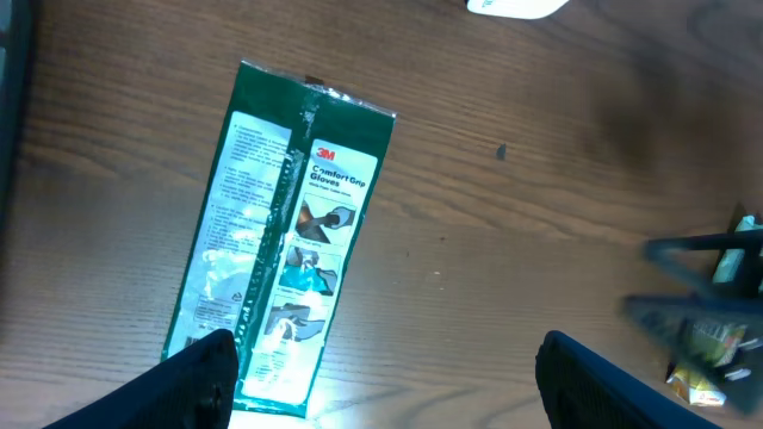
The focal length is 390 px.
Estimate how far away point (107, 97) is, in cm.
30.0
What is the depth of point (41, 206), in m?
0.301
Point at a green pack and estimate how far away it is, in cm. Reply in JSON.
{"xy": [303, 143], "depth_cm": 33.3}
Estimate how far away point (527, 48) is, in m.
0.381
